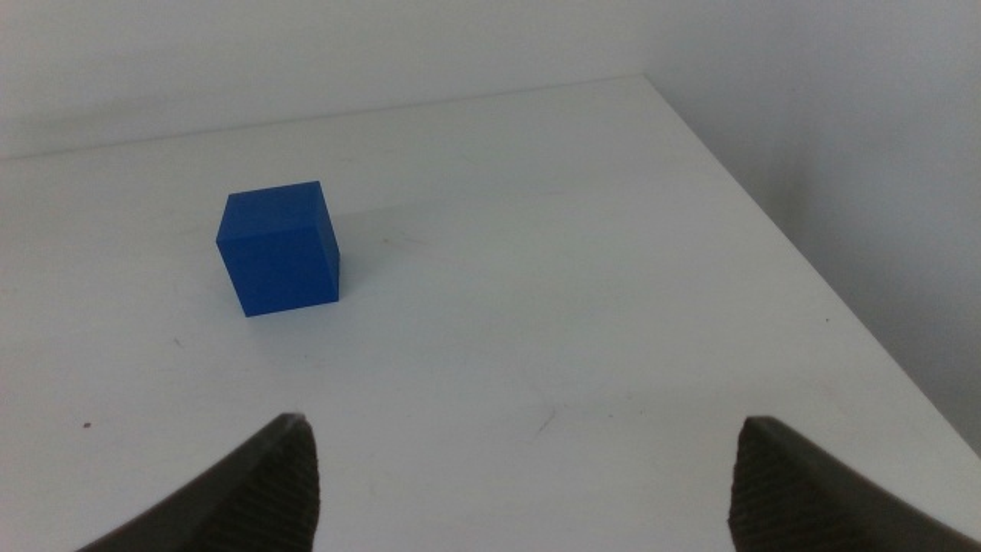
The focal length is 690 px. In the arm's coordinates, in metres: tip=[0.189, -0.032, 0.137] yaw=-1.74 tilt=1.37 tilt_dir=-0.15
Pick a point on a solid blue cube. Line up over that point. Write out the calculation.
Solid blue cube: at (278, 249)
Spot straight below the gripper: below the image
Error right in the image ≈ -0.125 m
Error up in the image ≈ 0.229 m
Image right, in the arm's axes = (cos(yaw), sin(yaw)) = (cos(-1.74), sin(-1.74)) = (-0.168, -0.986)
Image up, in the arm's axes = (-sin(yaw), cos(yaw)) = (0.986, -0.168)
Move = error right × image right + error up × image up = -0.125 × (-0.168, -0.986) + 0.229 × (0.986, -0.168) = (0.247, 0.085) m
Goal = tip + move = (0.189, -0.032) + (0.247, 0.085) = (0.436, 0.053) m
Length of the move = √(0.247² + 0.085²) = 0.261 m
Lined up before moving (within 0.02 m)? 0.261 ≥ 0.02, so no
